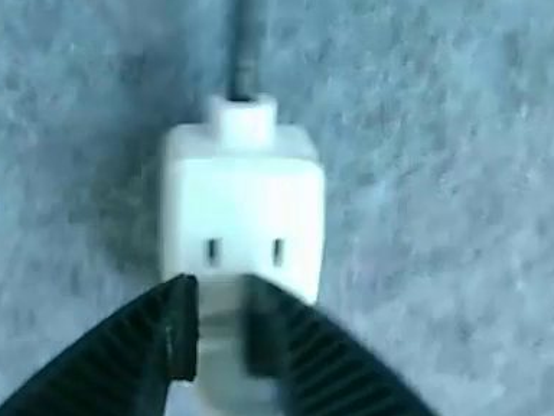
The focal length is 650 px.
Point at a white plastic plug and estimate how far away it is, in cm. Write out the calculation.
Pixel: (243, 192)
Opposite edges: (240, 275), (247, 103)
Size in pixels = √((247 − 240)² + (275 − 103)²) = 172 px
Physical size ≈ 3.2 cm
Depth = focal length × physical size / size in pixels = 650 × 3.2 / 172 = 12.1 cm
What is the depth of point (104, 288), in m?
0.146
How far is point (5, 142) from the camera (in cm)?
13.2
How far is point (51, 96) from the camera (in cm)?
12.9
